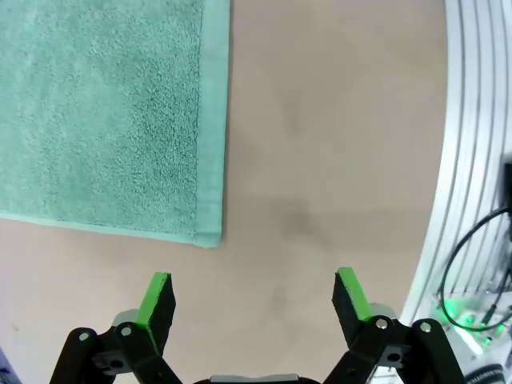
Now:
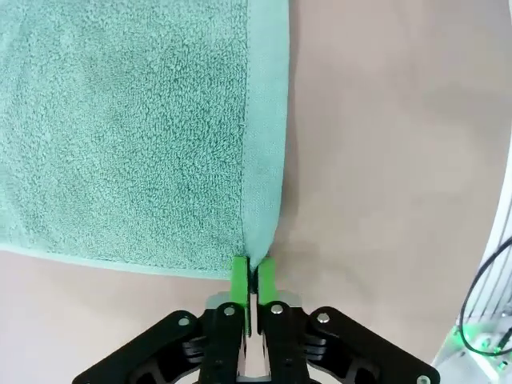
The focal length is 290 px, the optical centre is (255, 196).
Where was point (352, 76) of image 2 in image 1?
[298, 77]
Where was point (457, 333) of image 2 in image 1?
[439, 307]
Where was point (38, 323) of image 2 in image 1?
[61, 287]
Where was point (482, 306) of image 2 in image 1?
[464, 282]
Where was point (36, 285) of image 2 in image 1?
[62, 250]
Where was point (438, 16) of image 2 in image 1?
[370, 23]
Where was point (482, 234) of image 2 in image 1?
[425, 198]
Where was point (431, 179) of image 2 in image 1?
[368, 151]
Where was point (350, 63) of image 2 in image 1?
[296, 68]
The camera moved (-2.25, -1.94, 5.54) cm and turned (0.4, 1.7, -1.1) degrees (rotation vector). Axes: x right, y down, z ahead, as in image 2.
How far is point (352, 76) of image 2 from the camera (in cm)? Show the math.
Match in image 1: (298, 77)
Lens distortion: too large to triangulate
Depth ≈ 12.8 cm
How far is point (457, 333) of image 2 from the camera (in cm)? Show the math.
Match in image 1: (439, 307)
Lens distortion: too large to triangulate
Depth ≈ 32.1 cm
